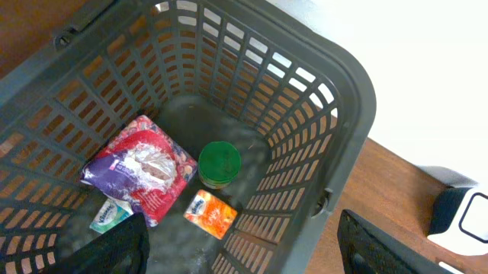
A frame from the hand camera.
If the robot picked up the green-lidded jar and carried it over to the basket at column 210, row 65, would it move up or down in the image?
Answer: up
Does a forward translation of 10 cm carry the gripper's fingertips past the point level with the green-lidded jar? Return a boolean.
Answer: false
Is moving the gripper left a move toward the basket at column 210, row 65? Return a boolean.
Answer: true
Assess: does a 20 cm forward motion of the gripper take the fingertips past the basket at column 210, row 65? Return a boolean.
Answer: false
